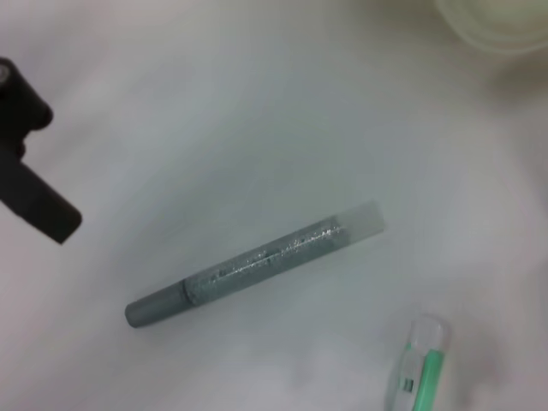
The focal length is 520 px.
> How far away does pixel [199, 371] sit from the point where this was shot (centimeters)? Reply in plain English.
The camera is separated from pixel [199, 371] by 24.6cm.
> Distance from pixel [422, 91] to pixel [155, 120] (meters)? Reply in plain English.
Pixel [155, 120] and pixel [422, 91] are 0.143m apart.
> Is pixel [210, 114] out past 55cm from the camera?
No.
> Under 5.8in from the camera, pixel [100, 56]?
No.
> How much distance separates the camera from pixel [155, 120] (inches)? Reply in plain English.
Pixel [155, 120] appears at a camera distance of 11.3in.
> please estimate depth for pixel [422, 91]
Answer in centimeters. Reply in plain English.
Pixel [422, 91] appears at a camera distance of 25.6cm.
